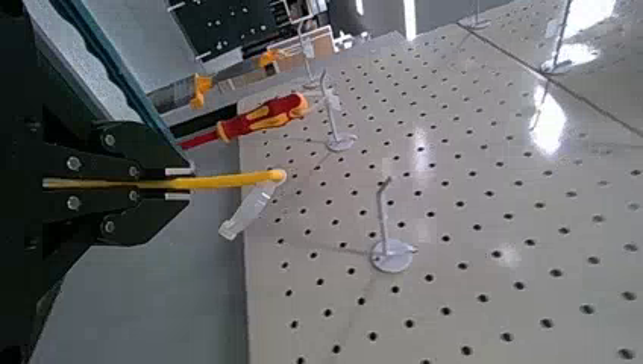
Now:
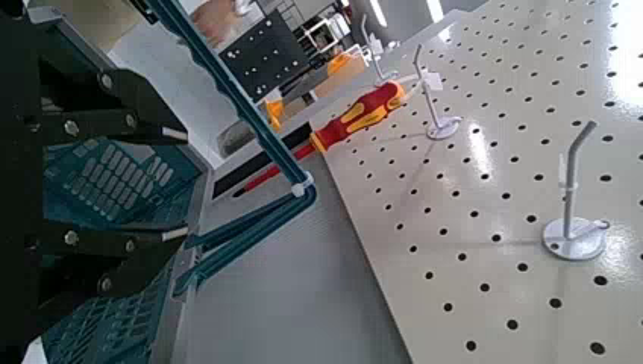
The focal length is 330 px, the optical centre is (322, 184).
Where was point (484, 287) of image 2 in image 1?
[319, 281]
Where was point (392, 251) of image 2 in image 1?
[264, 239]
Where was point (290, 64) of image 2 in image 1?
[258, 27]
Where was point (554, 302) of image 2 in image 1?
[360, 300]
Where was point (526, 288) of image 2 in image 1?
[347, 287]
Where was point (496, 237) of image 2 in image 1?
[343, 244]
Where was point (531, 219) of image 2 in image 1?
[372, 235]
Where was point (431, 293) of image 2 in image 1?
[281, 280]
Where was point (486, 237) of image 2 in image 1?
[336, 243]
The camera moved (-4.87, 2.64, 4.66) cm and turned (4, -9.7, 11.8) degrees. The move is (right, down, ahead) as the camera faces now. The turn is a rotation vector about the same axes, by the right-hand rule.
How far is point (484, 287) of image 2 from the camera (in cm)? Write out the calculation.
In image 1: (319, 281)
Lens distortion: small
Without the rotation = (319, 281) rotated by (-4, 9.7, -11.8) degrees = (399, 301)
Parallax in x = 399 - 484 = -85 px
Pixels from centre = 399 - 322 = 77 px
Depth = (focal length * move right - pixels from centre * move ahead) / parallax = (330 * (-4.87) - 77 * 4.66) / (-85) = (-1607.1 - 358.82) / (-85) = -1965.92 / (-85) = 23.1 cm
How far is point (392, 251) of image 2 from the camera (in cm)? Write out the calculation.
In image 1: (264, 239)
Lens distortion: small
Without the rotation = (264, 239) rotated by (-4, 9.7, -11.8) degrees = (334, 267)
Parallax in x = 334 - 392 = -58 px
Pixels from centre = 334 - 322 = 12 px
Depth = (focal length * move right - pixels from centre * move ahead) / parallax = (330 * (-4.87) - 12 * 4.66) / (-58) = (-1607.1 - 55.92) / (-58) = -1663.02 / (-58) = 28.7 cm
